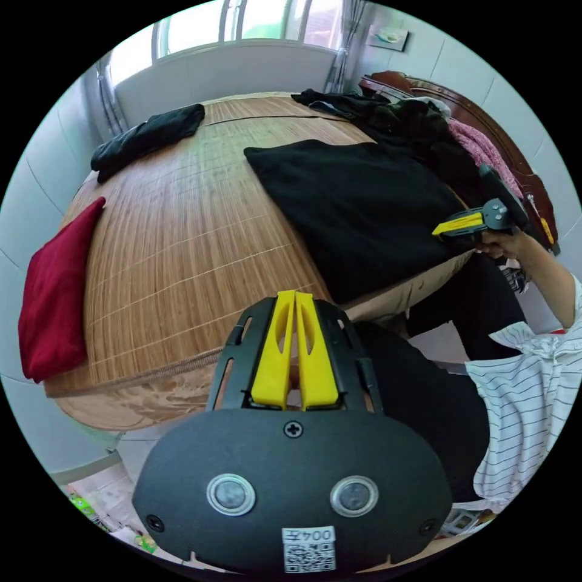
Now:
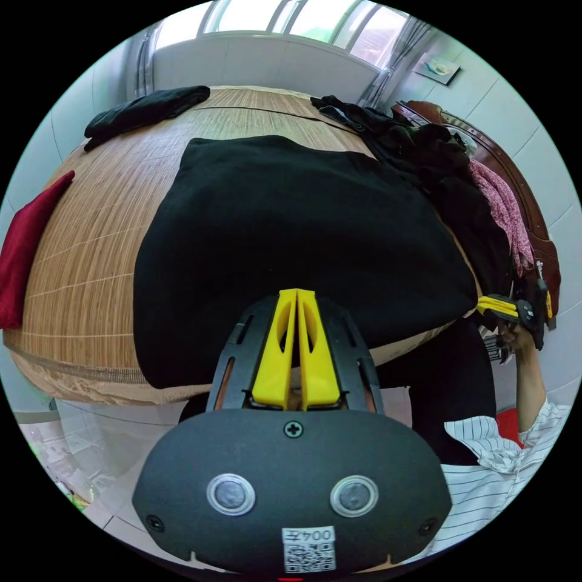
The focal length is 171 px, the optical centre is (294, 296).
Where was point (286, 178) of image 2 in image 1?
[345, 173]
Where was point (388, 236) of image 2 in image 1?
[414, 201]
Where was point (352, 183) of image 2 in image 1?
[379, 169]
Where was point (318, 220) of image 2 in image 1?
[377, 198]
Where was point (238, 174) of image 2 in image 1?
[316, 173]
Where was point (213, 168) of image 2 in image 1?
[295, 170]
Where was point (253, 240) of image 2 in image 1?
[355, 214]
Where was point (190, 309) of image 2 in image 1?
[343, 256]
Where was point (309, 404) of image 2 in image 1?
on the gripper
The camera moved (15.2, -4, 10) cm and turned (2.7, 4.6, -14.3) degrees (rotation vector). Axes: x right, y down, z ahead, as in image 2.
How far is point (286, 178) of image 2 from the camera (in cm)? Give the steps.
In image 1: (345, 173)
Lens distortion: too large to triangulate
Depth by eye ≈ 21.6 cm
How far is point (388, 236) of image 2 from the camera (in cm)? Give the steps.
In image 1: (414, 201)
Lens distortion: too large to triangulate
Depth by eye ≈ 23.9 cm
